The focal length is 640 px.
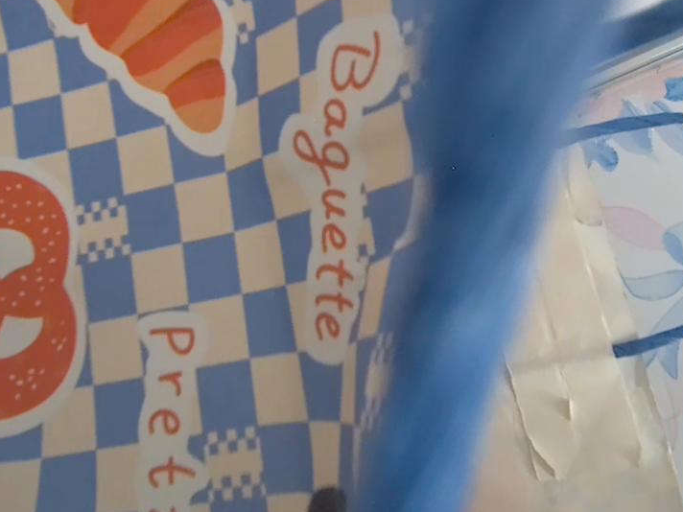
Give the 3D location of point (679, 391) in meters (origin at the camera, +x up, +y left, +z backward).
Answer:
(-0.144, -0.398, -0.774)

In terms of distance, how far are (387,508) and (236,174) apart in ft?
0.22

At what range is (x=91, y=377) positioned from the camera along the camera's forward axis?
137 millimetres

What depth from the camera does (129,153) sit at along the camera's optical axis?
0.14m

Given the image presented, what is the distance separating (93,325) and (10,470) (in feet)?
0.10

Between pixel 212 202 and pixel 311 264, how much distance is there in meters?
0.03

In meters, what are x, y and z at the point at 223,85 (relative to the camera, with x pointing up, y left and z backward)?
(0.034, 0.025, -0.134)

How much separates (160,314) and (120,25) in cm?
5.9

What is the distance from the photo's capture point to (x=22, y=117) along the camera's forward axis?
5.63 inches

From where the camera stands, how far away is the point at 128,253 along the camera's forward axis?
0.14 meters

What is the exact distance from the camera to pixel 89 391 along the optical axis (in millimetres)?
137

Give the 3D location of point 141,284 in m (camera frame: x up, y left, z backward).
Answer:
(-0.005, 0.041, -0.137)

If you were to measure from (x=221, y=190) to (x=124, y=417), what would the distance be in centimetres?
4.6

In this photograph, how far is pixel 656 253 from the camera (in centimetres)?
80.7

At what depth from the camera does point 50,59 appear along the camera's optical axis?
0.14m

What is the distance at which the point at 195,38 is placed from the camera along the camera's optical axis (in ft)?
0.44

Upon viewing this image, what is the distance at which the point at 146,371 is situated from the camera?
0.443ft
